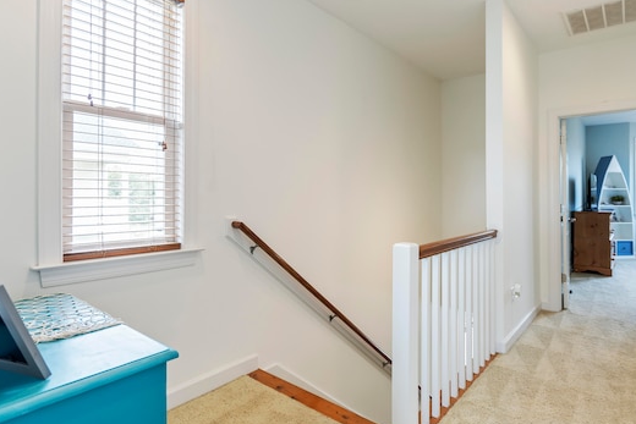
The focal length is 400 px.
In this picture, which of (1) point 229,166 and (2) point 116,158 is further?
(1) point 229,166

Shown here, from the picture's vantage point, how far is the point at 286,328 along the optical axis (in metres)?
2.74

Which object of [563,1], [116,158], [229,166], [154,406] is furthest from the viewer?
[563,1]

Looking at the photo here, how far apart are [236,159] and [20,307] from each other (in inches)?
50.2

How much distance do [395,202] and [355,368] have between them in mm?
1601

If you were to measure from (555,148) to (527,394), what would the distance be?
8.24 ft

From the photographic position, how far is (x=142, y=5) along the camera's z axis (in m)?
2.02

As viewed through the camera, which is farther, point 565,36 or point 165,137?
point 565,36

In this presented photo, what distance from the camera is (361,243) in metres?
3.47

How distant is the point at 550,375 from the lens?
8.00ft

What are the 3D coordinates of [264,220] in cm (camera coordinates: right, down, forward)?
(-34, 5, 259)

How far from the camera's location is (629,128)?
23.3 feet

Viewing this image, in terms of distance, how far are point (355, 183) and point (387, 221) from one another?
0.64 metres

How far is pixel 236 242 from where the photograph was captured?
7.97 feet

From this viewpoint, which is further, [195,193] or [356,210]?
[356,210]

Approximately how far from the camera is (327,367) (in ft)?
9.98

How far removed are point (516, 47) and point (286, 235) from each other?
2382mm

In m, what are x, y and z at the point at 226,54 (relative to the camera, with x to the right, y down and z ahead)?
(-0.54, -0.93, 2.35)

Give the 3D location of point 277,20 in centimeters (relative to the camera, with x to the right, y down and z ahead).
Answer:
(-27, -130, 268)

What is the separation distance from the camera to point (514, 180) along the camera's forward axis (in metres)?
3.06

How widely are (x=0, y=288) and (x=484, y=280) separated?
2530 mm

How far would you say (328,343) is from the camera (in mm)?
3074

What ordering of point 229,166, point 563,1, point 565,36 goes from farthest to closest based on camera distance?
point 565,36 → point 563,1 → point 229,166
